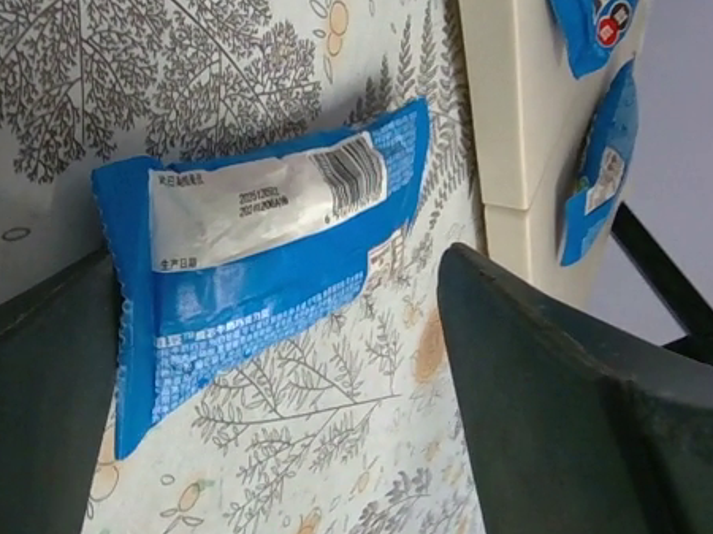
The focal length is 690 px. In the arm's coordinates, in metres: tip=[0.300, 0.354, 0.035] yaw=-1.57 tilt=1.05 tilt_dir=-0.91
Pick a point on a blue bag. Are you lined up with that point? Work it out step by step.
Blue bag: at (263, 240)
Where the gripper would land, going straight down: (240, 247)
Error right in the image: about 0.007 m
Error up in the image: about 0.000 m
Image right, in the arm's axes = (cos(yaw), sin(yaw)) = (cos(-1.57), sin(-1.57)) = (0.001, -1.000)
Image up, in the arm's axes = (-sin(yaw), cos(yaw)) = (1.000, 0.001)
Move = error right * image right + error up * image up = 0.007 * (0.001, -1.000) + 0.000 * (1.000, 0.001) = (0.000, -0.007) m
New position = tip + move = (0.300, 0.354) + (0.000, -0.007) = (0.300, 0.347) m
Distance to move = sqrt(0.000^2 + (-0.007)^2) = 0.007 m
Lined up (within 0.02 m)? 0.007 < 0.02, so yes
